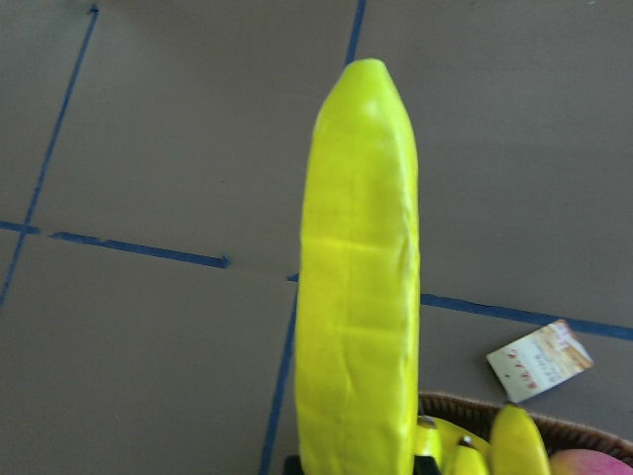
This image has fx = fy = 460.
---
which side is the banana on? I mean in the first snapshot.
right

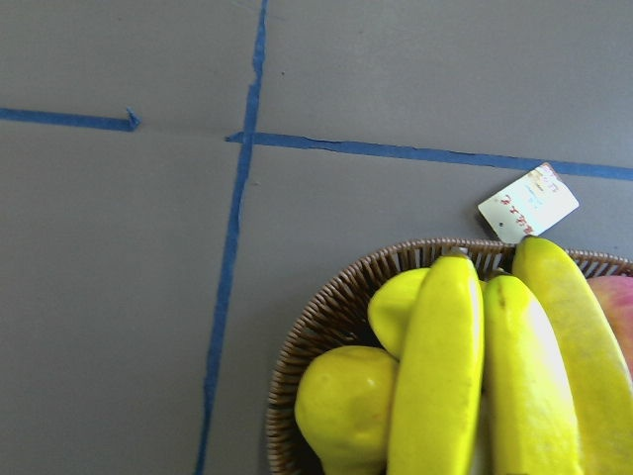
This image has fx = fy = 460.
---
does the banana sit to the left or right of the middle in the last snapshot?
right

